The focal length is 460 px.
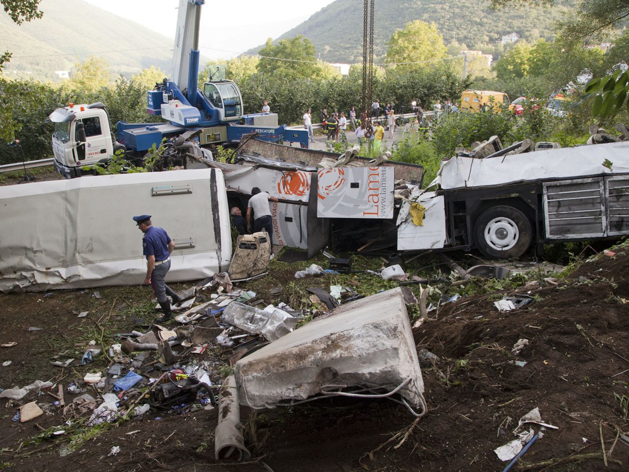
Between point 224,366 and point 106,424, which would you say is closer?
point 106,424

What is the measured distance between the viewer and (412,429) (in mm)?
3198

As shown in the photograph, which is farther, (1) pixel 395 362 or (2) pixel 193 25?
(2) pixel 193 25

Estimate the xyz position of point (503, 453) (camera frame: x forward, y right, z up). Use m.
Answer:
(2.86, 1.16, -1.33)

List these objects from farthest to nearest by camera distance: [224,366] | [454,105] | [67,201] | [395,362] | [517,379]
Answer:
[454,105]
[67,201]
[224,366]
[517,379]
[395,362]

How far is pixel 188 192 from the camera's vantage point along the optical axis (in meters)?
8.03

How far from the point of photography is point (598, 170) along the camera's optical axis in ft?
23.4

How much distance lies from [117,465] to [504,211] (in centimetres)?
651

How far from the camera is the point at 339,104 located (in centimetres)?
3161

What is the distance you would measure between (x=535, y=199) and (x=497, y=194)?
0.56 meters

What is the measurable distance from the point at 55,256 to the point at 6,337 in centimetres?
166

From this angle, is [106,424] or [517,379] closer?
[517,379]

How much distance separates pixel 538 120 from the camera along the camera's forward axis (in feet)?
45.5

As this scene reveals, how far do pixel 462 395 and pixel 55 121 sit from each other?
523 inches

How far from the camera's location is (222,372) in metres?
5.29

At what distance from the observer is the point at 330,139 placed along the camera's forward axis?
24.6m

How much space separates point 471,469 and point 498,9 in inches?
704

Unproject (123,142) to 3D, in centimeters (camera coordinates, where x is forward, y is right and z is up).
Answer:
(1457, -601, 294)

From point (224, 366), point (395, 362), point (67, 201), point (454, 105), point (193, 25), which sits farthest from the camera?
point (454, 105)

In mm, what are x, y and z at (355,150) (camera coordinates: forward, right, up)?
(9164, 807, 1693)

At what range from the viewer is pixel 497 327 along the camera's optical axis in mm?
4540

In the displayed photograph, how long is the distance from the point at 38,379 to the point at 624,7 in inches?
744

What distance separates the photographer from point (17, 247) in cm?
766
